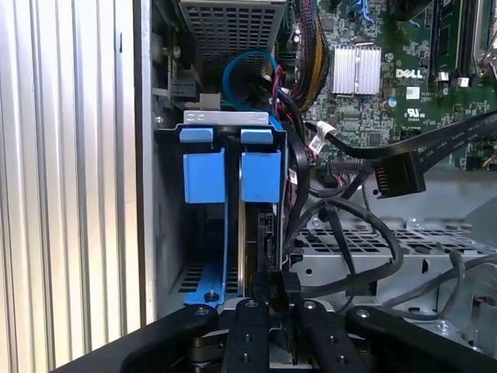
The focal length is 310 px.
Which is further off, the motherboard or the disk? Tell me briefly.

The motherboard, I'd say.

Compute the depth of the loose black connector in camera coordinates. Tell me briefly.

Roughly 102 millimeters.

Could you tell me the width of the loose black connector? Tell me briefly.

The loose black connector: about 14 millimeters.

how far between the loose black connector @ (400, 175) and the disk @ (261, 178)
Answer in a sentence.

I get 74 millimeters.

